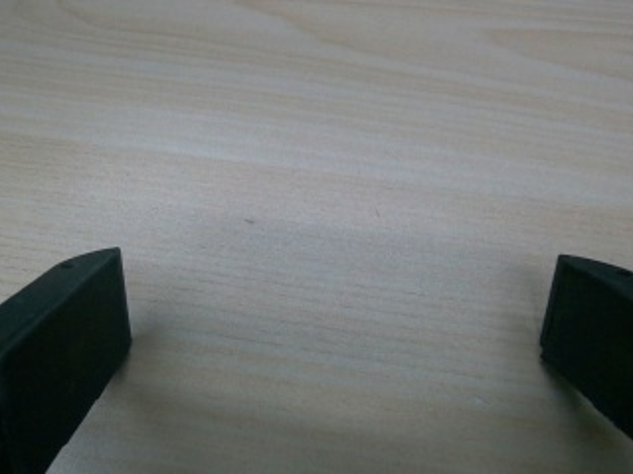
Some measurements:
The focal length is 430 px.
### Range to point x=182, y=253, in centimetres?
7.4 centimetres

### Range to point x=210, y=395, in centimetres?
6.3 centimetres

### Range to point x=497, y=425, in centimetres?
6.4 centimetres

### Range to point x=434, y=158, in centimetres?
8.7 centimetres

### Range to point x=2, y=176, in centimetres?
7.9 centimetres

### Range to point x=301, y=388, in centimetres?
6.5 centimetres

